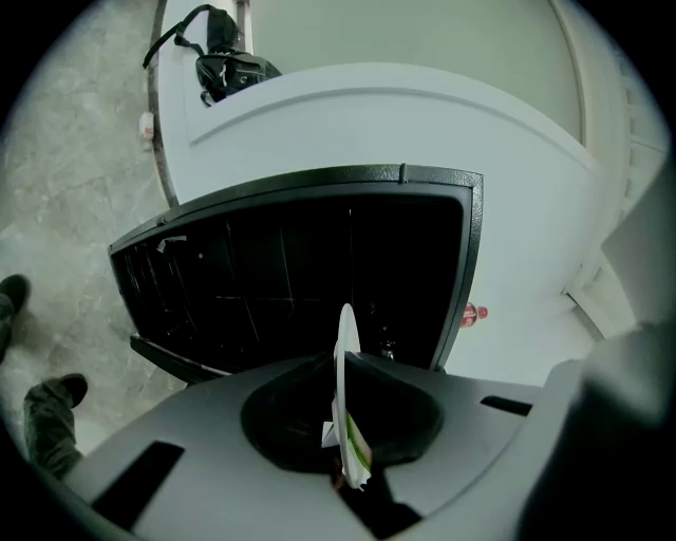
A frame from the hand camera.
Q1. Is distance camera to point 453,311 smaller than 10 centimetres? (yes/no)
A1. No.

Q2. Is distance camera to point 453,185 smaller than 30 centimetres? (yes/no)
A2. Yes.

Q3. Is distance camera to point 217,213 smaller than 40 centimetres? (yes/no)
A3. Yes.

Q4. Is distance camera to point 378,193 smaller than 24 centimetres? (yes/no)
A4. Yes.

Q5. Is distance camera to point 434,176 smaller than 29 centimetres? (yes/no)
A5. Yes.

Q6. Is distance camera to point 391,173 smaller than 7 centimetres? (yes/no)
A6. No.

